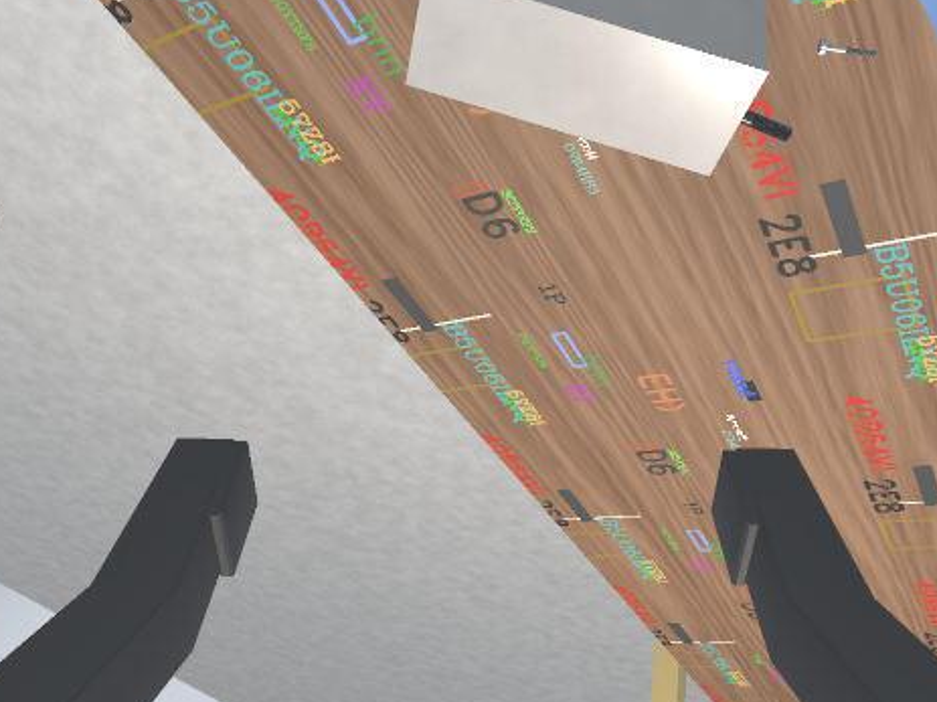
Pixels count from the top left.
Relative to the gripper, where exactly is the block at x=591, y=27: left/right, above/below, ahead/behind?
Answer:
3.8 cm right; 1.4 cm up; 22.4 cm forward
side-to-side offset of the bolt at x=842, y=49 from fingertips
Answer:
16.0 cm right
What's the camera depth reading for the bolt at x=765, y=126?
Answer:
42.4 cm
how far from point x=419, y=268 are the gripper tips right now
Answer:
44.3 cm
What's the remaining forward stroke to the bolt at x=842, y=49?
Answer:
28.8 cm
